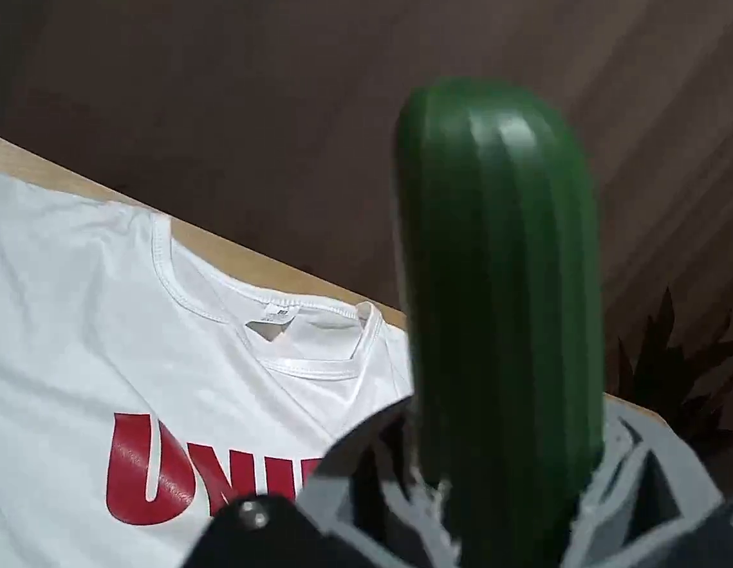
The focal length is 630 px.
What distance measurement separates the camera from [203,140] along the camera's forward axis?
109.6 centimetres

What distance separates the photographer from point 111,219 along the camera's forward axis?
1.429 ft

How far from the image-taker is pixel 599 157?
3.988 ft

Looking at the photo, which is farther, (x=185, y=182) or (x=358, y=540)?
(x=185, y=182)

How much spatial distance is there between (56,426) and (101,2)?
2.735 ft

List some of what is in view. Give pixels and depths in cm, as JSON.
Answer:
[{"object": "handle", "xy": [502, 295], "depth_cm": 8.3}]

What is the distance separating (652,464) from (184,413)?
0.30 m

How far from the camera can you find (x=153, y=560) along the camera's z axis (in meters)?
0.28

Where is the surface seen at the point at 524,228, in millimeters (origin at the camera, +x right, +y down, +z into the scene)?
(20, -7, 81)

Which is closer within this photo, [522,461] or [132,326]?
[522,461]

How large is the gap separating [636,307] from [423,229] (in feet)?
5.06

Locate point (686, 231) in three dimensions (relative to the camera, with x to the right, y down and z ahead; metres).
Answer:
(0.752, -0.114, 1.381)

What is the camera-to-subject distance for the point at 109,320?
37.7 centimetres

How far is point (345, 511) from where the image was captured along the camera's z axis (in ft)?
0.29

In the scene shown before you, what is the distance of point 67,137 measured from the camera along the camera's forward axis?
1.05m

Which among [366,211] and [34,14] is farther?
[366,211]

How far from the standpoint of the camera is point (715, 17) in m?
1.06

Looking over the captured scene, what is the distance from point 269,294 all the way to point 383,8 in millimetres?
701
